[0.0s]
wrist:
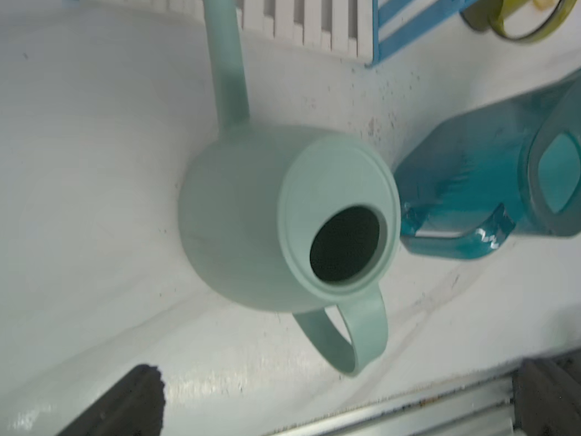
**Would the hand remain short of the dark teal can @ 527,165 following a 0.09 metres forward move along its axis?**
yes

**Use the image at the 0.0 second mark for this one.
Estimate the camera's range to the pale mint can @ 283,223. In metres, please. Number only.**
0.189

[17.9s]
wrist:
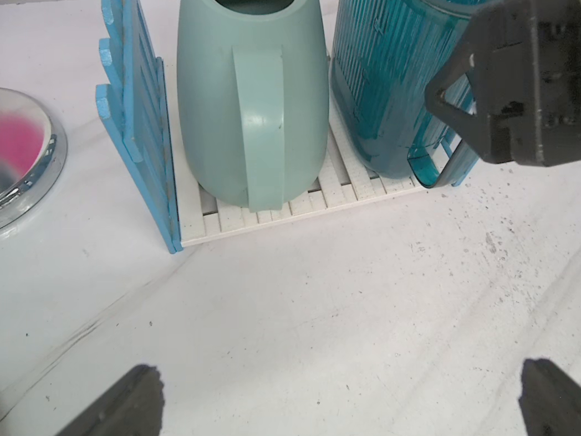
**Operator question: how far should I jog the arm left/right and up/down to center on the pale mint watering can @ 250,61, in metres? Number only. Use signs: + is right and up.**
[-0.041, 0.040]

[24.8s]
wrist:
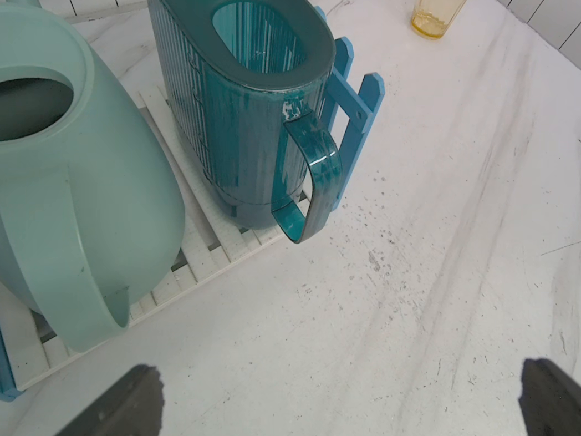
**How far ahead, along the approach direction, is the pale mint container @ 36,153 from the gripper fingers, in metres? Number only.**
0.095

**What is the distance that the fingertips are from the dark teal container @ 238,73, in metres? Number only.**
0.148

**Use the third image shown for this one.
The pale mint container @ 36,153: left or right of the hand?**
left

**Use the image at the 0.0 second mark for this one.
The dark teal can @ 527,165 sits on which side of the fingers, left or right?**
right

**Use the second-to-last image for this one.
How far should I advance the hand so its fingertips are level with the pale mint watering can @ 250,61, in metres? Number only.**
0.151

